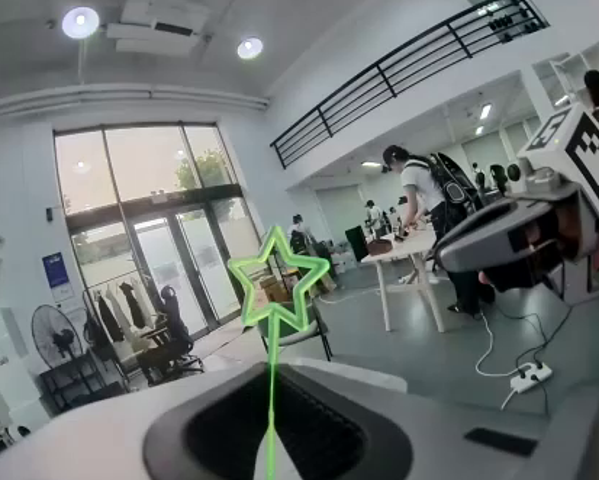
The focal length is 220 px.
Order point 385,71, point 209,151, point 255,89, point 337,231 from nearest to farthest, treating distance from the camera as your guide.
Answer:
1. point 385,71
2. point 209,151
3. point 255,89
4. point 337,231

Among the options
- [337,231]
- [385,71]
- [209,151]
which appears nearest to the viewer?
[385,71]

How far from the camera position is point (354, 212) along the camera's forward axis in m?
7.687

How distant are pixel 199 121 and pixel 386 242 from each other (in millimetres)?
4959

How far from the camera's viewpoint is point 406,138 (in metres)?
4.561

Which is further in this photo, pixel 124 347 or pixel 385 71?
pixel 385 71

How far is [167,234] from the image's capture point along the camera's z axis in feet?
11.652

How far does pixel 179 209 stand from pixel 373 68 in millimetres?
4629

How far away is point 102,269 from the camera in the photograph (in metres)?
2.580

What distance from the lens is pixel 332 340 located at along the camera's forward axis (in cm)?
222.7

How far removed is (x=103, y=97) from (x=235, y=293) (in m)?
4.555

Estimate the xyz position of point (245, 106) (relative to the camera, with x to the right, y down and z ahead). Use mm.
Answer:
(-1308, -3532, 5215)

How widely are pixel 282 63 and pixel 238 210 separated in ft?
12.569

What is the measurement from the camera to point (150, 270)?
3.157m

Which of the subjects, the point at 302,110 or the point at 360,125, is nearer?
the point at 360,125

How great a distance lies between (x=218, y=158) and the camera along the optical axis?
4755 millimetres

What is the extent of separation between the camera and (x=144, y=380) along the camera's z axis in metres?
2.251

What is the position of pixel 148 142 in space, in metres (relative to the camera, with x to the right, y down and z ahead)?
(-2.948, -2.038, 3.627)

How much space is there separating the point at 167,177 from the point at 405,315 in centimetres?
450.5

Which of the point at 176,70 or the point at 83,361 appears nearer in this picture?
the point at 83,361

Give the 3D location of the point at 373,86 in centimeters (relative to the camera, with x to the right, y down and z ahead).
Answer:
(148.8, -297.0, 379.9)

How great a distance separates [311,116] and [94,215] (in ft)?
15.845

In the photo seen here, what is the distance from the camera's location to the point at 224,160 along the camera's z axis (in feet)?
15.962
